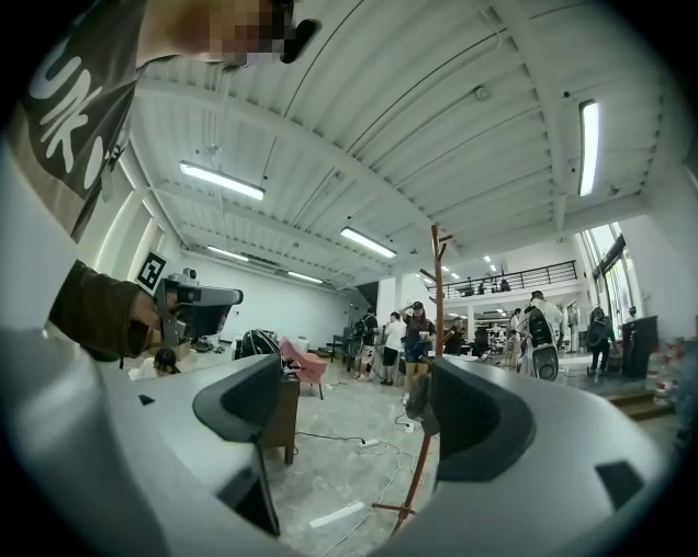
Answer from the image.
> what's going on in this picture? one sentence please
a fisheye view past a gripper's two jaws shows a big white room with a corrugated ceiling, where several people are standing around and someone close by on the left holds a handheld device.
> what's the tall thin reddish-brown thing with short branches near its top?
it's a coat stand.
> How big is the depth gap between pixel x=402, y=390 and the coat stand near x=439, y=317 (m)?
2.18 m behind.
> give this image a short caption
gripper's view of a busy open workspace
